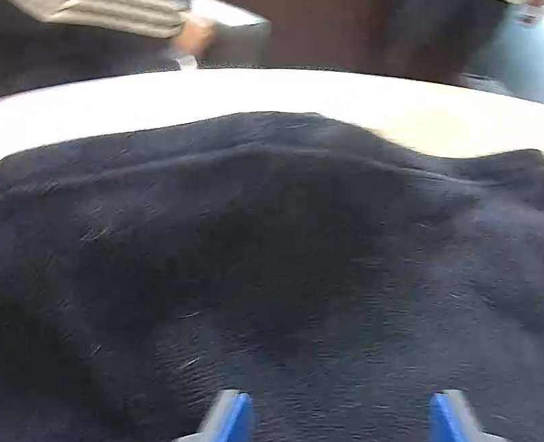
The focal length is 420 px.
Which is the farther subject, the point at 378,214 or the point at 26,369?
the point at 378,214

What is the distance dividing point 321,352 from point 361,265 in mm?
48

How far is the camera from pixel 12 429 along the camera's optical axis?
12.1 centimetres

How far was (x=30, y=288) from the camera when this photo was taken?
0.15 metres

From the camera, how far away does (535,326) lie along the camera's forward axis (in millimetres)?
184

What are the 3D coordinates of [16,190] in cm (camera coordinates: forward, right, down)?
(16.2, -11.5, -1.8)

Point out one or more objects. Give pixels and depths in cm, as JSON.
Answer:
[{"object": "navy fleece", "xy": [333, 266], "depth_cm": 18.4}]

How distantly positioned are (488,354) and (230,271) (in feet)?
0.41

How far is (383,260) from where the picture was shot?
0.633ft

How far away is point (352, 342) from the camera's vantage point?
165 millimetres

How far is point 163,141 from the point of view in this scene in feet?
0.63

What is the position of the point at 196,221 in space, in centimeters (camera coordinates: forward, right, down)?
(17.3, -3.2, -0.1)

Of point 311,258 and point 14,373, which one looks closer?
point 14,373

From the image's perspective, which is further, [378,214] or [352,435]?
[378,214]

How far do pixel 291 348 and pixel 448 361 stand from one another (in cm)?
7.0

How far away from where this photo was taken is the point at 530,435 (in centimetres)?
13.9

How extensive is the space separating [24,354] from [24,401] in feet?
0.06

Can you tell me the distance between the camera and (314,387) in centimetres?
15.0
